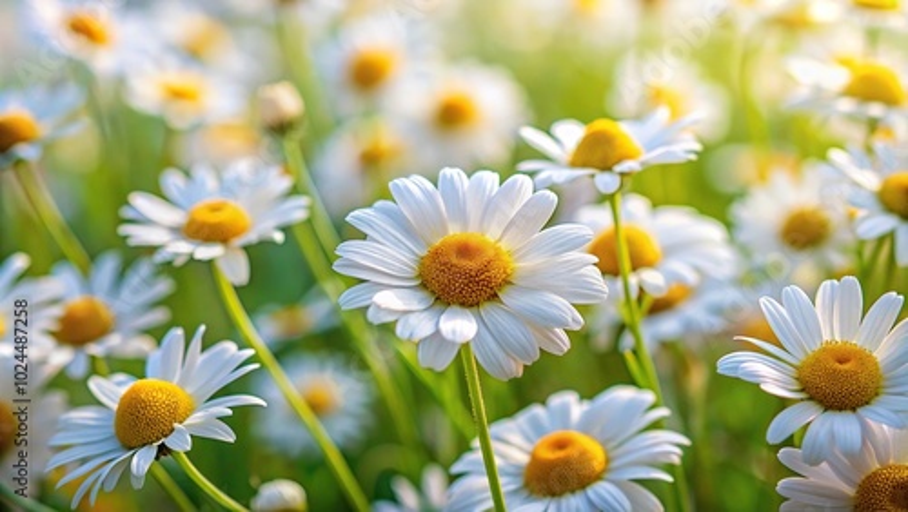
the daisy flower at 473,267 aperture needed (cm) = 4.4
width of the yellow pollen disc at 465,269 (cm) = 1.6
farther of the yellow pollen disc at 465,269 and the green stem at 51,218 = green stem
